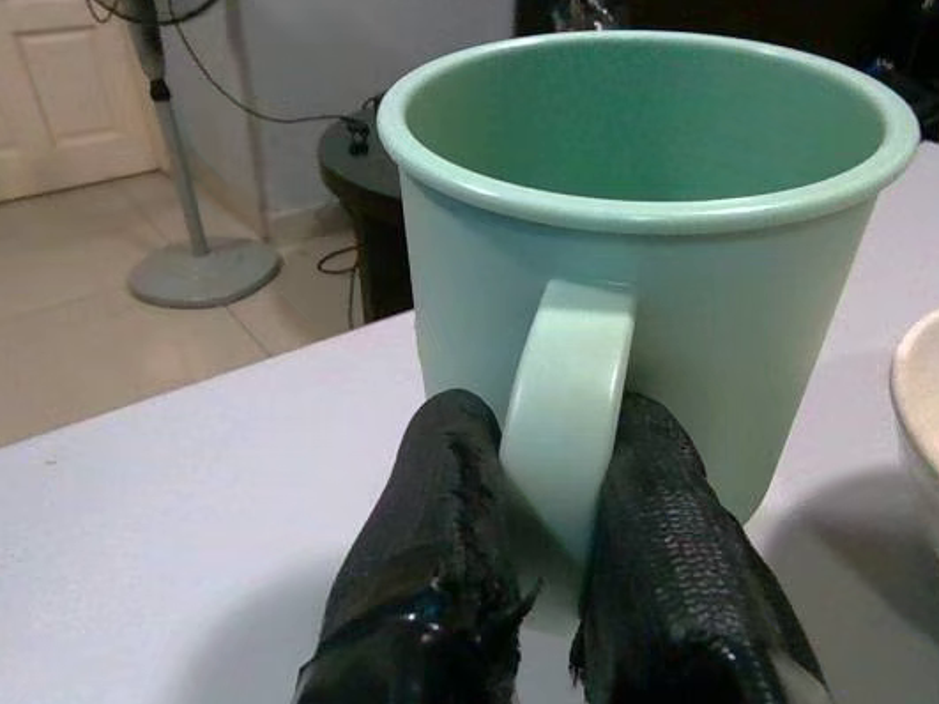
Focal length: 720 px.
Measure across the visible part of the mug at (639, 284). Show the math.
Real span ≈ 6.5 cm
Opposite edges: (417, 324), (855, 247)
Apparent span = sqrt((855 - 417)^2 + (324 - 247)^2) = 445 px
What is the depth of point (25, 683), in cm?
17.9
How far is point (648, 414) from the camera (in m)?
0.084
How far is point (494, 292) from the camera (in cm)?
9.3
